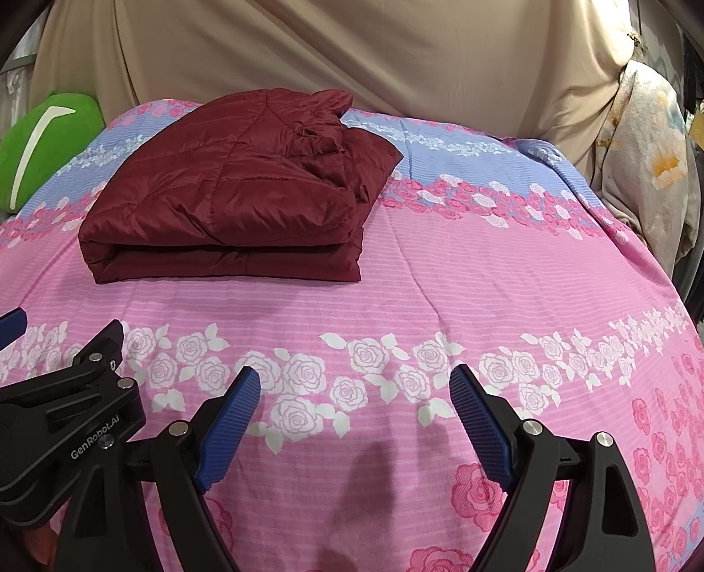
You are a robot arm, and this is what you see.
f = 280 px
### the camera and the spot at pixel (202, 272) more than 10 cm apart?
Yep

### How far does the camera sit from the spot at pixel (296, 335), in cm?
16.8 cm or so.

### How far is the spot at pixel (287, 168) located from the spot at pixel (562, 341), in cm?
Looks like 26.1 cm.

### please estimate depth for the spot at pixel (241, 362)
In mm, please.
Looks like 148 mm.

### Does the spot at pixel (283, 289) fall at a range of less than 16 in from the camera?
Yep

